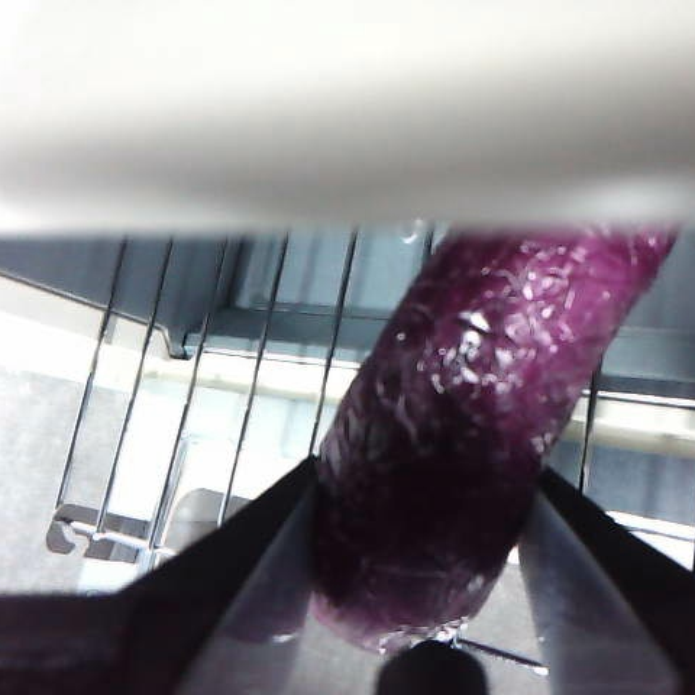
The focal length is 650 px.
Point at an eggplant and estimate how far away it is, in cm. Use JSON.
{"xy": [479, 365], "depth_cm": 10.0}
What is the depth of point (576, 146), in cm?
8.7
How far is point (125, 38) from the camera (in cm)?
11.0
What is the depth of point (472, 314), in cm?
10.0
